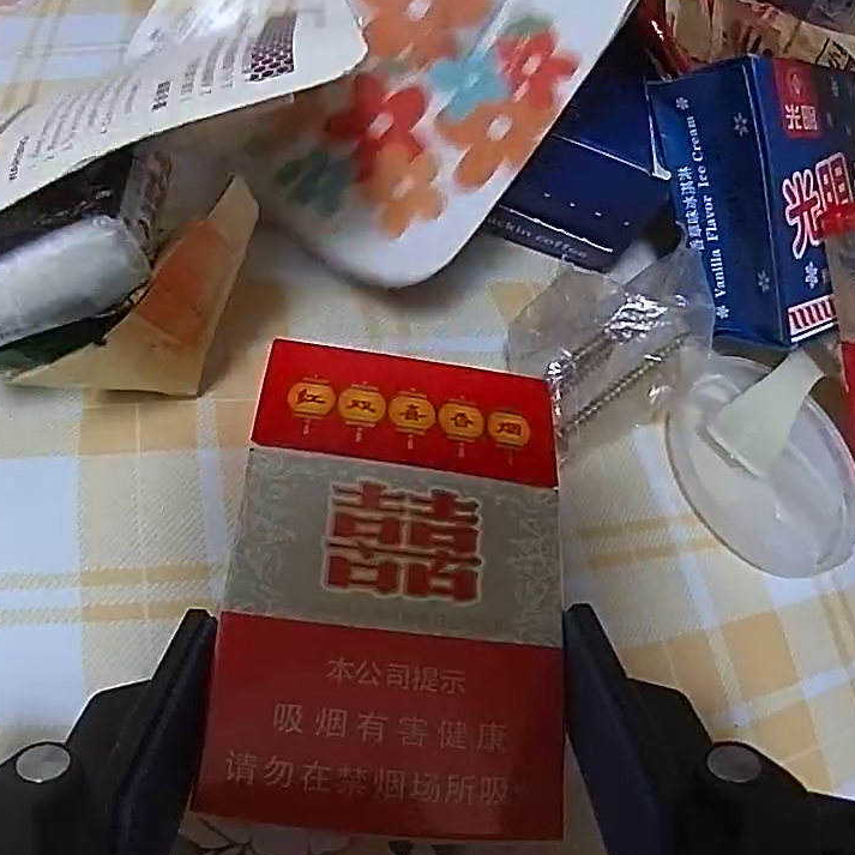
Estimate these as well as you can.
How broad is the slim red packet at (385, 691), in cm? 5.3
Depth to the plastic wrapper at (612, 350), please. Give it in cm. 16.1
